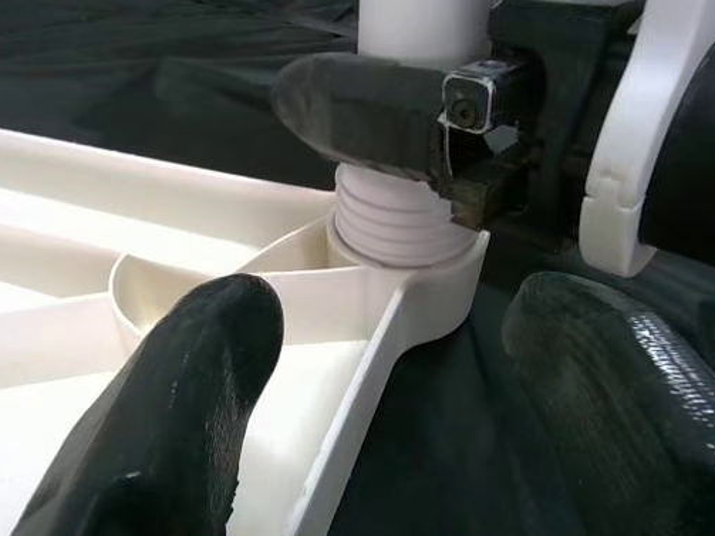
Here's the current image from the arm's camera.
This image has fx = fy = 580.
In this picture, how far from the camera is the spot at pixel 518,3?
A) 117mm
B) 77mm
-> A
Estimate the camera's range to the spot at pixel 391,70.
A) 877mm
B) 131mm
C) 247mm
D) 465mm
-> B
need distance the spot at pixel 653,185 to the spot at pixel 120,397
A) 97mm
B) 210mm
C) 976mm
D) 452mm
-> A
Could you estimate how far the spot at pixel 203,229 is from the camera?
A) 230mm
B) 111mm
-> A
